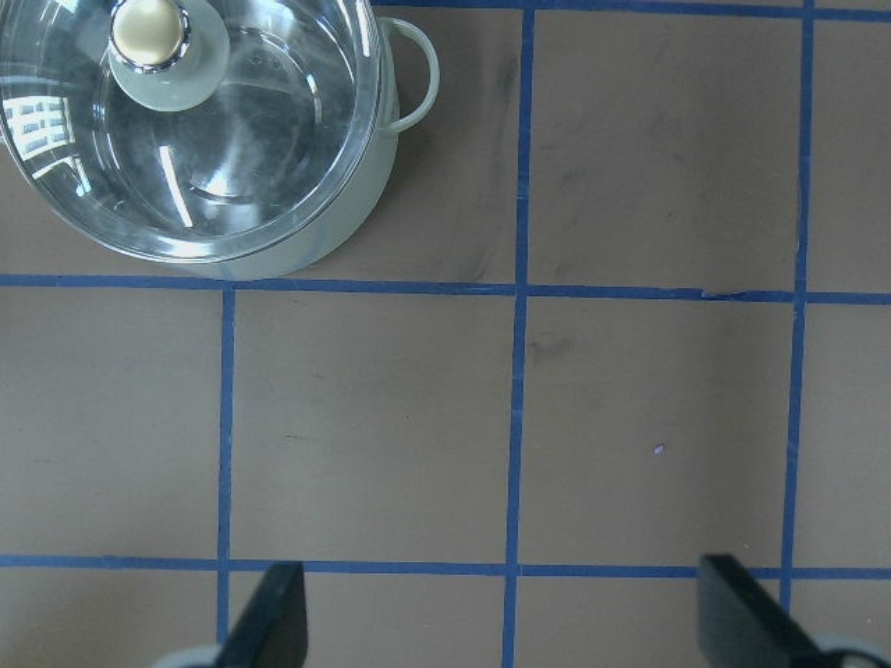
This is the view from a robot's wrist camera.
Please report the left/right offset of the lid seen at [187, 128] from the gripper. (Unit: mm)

Left: 203 mm.

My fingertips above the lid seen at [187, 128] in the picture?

No.

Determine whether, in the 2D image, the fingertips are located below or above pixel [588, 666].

Above.

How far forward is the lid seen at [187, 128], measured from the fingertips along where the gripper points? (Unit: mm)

326 mm.

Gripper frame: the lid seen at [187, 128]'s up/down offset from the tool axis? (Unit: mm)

Up: 178 mm.

